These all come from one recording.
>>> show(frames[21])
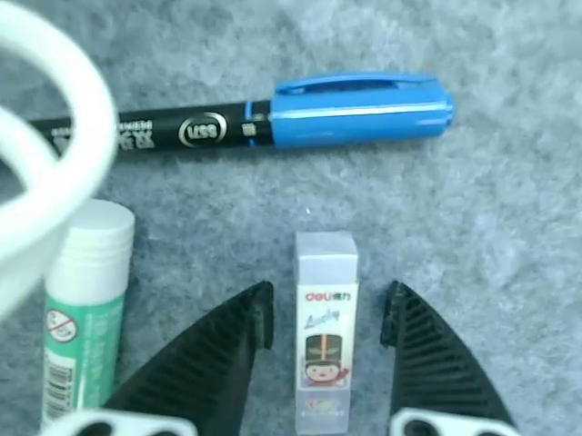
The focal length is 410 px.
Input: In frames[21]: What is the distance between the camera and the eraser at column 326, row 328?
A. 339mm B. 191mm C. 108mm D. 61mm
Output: C
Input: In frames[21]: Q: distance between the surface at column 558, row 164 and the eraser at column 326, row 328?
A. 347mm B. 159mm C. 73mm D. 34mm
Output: C
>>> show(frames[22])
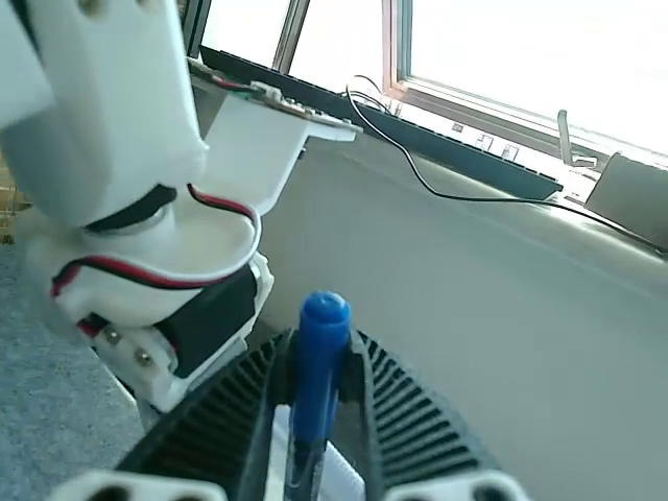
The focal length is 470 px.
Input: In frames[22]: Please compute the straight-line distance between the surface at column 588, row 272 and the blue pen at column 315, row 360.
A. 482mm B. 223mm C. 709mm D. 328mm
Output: D
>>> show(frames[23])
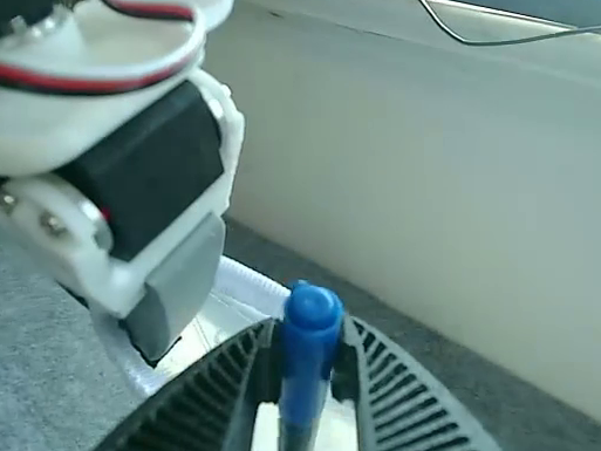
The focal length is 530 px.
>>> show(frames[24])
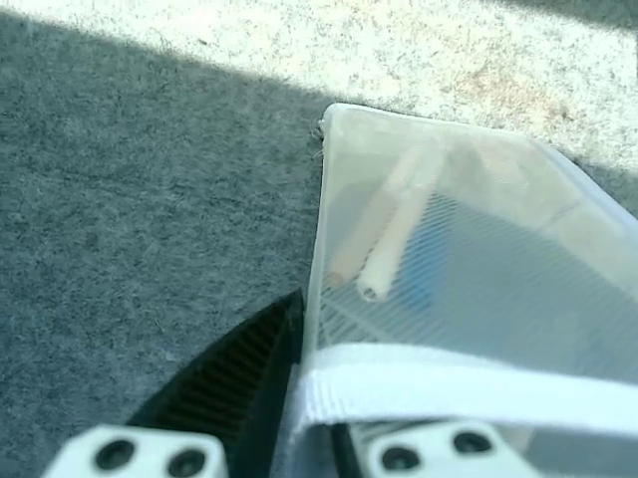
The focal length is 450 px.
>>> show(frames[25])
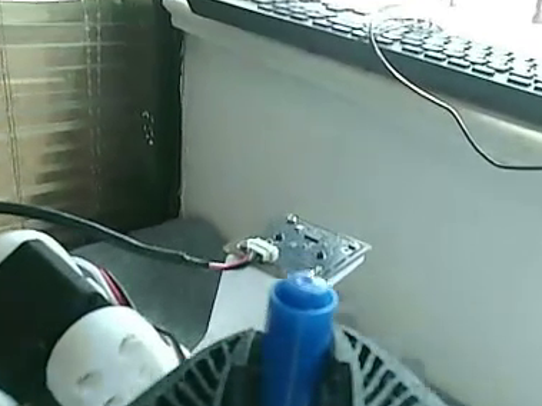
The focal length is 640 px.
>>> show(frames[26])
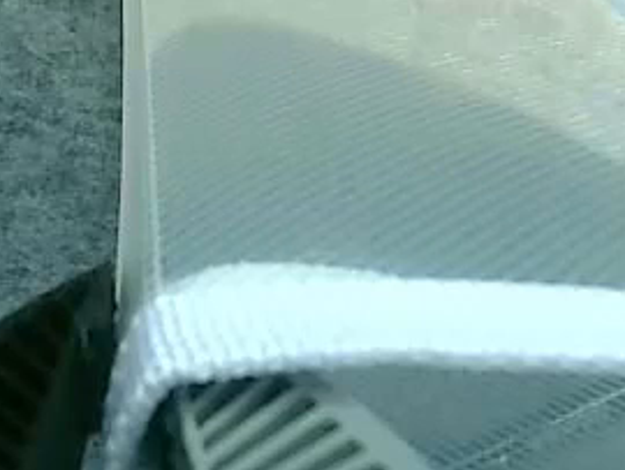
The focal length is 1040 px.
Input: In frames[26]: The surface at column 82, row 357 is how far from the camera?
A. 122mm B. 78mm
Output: A
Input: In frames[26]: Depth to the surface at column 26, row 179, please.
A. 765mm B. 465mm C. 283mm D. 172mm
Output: C
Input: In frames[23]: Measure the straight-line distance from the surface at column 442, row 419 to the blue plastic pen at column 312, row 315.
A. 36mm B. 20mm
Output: A
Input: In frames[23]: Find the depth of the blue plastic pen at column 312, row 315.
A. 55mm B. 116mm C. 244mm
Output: B
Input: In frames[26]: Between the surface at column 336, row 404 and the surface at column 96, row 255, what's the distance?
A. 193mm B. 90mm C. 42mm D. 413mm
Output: A
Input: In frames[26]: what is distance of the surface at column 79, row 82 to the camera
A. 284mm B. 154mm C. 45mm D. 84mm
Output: A
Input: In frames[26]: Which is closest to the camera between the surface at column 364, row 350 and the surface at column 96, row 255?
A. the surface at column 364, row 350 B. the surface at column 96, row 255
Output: A
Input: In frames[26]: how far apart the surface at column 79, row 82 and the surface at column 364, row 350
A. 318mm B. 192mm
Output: B
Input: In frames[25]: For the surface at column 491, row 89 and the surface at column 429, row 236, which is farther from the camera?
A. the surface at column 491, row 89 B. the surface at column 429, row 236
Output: B
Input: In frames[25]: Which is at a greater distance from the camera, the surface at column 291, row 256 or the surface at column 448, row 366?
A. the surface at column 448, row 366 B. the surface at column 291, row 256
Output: A
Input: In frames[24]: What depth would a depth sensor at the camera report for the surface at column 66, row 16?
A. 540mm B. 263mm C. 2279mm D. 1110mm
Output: B
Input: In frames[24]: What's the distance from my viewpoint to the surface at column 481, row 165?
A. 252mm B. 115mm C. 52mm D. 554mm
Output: A
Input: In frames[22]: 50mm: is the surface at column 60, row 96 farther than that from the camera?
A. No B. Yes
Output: B
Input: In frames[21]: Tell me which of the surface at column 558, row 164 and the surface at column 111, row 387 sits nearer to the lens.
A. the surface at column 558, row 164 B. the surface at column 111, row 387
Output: A
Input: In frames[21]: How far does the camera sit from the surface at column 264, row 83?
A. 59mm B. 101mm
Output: B
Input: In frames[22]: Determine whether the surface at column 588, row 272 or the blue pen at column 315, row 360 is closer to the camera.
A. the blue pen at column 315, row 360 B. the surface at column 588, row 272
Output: A
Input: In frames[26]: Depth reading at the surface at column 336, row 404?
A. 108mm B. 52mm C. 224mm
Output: A
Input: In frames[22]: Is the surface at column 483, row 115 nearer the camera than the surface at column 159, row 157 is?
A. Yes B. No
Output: B
